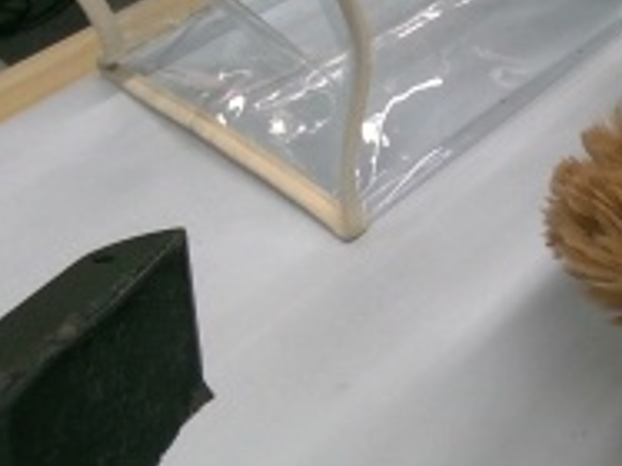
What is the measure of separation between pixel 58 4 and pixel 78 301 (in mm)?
2433

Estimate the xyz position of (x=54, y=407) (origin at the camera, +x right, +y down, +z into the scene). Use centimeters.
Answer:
(-2.2, 1.6, 7.1)

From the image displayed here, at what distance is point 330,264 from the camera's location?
0.286m

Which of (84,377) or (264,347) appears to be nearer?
(84,377)

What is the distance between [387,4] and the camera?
0.407 metres

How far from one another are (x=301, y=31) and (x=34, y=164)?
150 millimetres

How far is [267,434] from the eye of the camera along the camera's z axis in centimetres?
24.2

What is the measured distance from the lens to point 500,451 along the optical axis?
0.709 ft

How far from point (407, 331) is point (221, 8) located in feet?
0.855

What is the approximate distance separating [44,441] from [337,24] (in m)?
0.362

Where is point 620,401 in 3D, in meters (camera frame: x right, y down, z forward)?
(0.097, 0.054, 0.216)

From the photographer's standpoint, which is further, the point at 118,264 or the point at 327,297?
the point at 327,297

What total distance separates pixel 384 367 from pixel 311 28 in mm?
228

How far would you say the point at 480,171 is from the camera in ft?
0.987

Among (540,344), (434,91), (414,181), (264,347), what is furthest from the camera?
(434,91)

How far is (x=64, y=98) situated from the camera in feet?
1.357

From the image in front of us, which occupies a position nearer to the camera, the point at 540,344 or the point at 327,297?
the point at 540,344

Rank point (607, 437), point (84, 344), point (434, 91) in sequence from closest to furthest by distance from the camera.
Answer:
1. point (84, 344)
2. point (607, 437)
3. point (434, 91)

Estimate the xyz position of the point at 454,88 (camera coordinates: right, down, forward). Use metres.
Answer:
(0.070, -0.070, 0.344)

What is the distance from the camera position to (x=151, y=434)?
0.088 m

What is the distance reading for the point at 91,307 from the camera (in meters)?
0.078

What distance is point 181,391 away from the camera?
0.094 m

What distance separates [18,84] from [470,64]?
247mm
